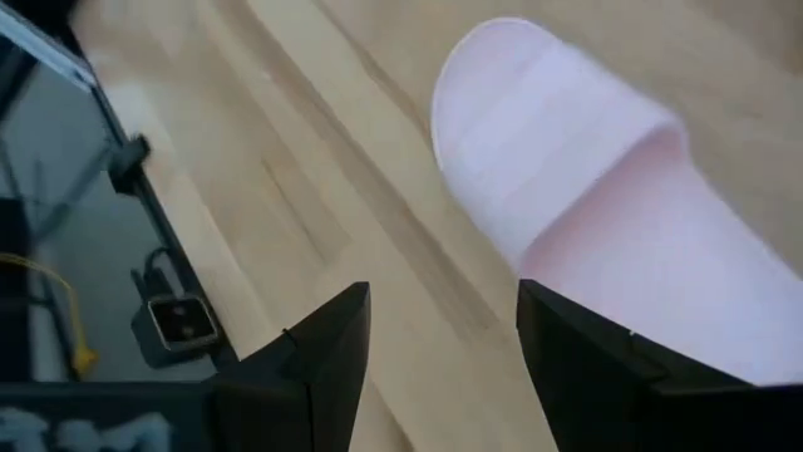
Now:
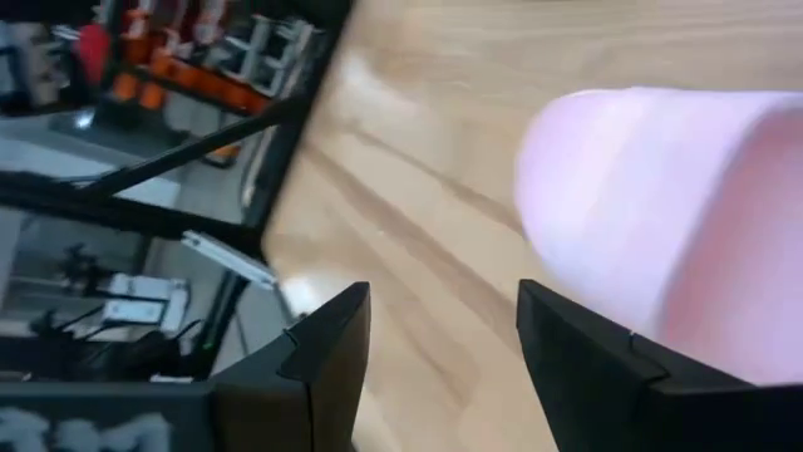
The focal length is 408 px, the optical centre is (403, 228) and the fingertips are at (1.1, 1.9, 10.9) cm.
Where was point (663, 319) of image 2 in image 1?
[542, 251]
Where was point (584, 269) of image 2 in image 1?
[488, 195]
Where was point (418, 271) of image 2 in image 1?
[301, 130]
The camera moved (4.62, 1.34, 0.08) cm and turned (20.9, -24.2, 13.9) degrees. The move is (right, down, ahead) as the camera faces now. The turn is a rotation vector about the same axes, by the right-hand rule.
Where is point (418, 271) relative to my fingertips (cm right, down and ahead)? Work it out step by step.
In image 1: (301, 130)
Lens distortion: small
Without the rotation = (301, 130) rotated by (-20.9, 24.2, -13.9) degrees = (475, 288)
Parallax in x = 475 - 418 = 57 px
Pixels from centre = 475 - 403 = 72 px
Depth = (focal length * move right - pixels from centre * move ahead) / parallax = (408 * 4.62 - 72 * 0.08) / 57 = (1884.96 - 5.76) / 57 = 1879.2 / 57 = 33.0 cm
Right of the camera = (x - centre x) * depth / focal length = (418 - 403) * 33.0 / 408 = 1.2 cm
Down from the camera = (y - centre y) * depth / focal length = (271 - 228) * 33.0 / 408 = 3.5 cm
Offset = (right, down, depth) - fingertips = (1.2, 3.5, 33.0) - (1.1, 1.9, 10.9) = (0.1, 1.6, 22.1) cm
Would the fingertips close on that exact spot? no
